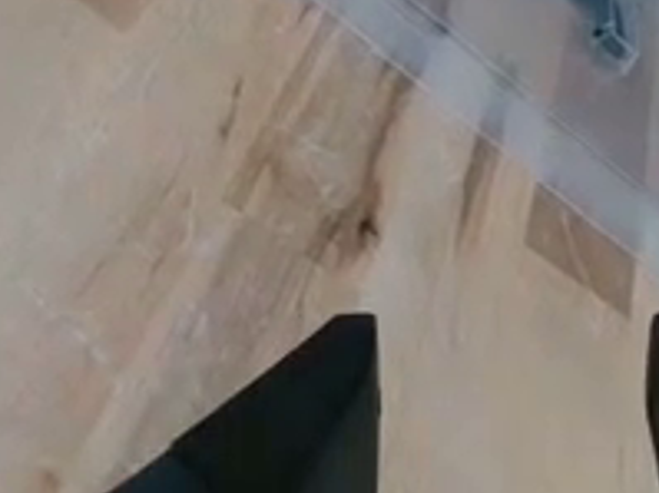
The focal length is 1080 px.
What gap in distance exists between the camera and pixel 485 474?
0.274m

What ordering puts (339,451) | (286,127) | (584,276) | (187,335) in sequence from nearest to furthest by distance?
(339,451) < (187,335) < (286,127) < (584,276)

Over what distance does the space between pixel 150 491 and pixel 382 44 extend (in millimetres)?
293

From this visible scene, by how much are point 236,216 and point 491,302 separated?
3.26 inches

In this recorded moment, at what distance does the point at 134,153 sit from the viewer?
268 mm

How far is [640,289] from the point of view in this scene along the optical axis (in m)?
0.353

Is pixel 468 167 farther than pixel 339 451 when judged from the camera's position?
Yes

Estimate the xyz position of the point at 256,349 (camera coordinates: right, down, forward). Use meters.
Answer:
(-0.017, 0.024, 0.257)

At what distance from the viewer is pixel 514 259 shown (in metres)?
0.327

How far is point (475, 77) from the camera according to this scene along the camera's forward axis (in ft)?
1.205

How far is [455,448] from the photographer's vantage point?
0.273 metres

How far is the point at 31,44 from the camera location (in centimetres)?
26.9

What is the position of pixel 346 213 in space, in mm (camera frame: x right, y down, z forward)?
(5, -9, 298)

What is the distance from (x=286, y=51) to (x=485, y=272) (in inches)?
3.50

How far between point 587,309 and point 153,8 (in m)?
0.159

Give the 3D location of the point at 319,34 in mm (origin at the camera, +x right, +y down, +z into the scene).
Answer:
(-3, -67, 334)

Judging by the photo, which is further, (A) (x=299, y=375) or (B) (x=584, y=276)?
(B) (x=584, y=276)

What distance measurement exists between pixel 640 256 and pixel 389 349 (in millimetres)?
127

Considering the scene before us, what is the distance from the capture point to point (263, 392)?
0.282 feet

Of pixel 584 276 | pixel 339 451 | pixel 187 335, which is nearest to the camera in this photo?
pixel 339 451

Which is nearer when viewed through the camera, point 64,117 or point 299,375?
point 299,375

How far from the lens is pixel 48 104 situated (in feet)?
0.857
